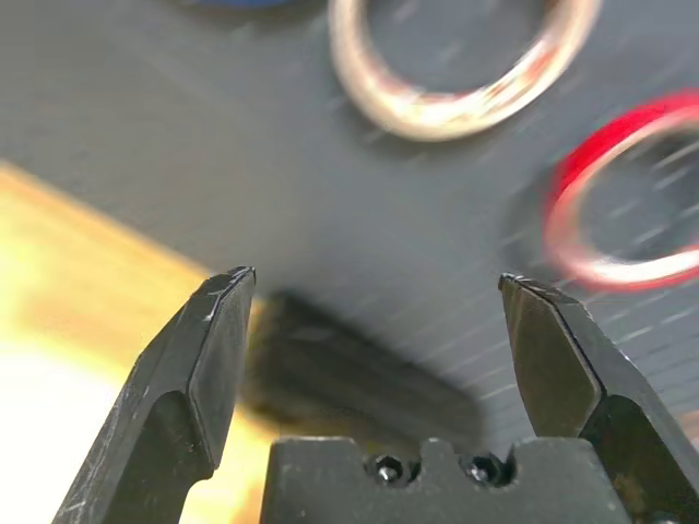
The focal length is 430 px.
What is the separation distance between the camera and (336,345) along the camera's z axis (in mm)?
296

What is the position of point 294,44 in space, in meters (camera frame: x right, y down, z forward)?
(-0.021, -0.092, 0.187)

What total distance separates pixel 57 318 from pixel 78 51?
0.138m

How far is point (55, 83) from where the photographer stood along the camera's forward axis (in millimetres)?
218

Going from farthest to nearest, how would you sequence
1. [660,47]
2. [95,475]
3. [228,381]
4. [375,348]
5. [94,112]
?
[375,348]
[94,112]
[660,47]
[228,381]
[95,475]

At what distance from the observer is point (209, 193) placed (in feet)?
0.823

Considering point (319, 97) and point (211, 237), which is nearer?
point (319, 97)

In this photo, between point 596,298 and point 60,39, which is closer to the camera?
point 60,39

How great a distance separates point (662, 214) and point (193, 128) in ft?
0.806

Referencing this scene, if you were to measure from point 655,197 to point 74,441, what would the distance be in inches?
12.28

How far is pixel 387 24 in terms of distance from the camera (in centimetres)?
17.3

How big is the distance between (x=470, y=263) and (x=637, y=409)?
0.626ft

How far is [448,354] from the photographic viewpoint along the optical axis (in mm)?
320

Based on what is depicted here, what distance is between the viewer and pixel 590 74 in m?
0.183

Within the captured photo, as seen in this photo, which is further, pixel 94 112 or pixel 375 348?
pixel 375 348

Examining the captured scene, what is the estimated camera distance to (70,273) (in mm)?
254

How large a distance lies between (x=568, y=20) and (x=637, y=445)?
0.153m

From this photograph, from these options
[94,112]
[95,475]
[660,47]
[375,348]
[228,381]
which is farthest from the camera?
[375,348]

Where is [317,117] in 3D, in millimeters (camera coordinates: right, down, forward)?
(-13, -68, 210)

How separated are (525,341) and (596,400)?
0.031 m

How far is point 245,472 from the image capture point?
9.77 inches

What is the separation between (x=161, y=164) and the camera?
0.793 feet

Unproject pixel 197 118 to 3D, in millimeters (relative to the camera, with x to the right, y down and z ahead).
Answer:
(-74, -71, 220)
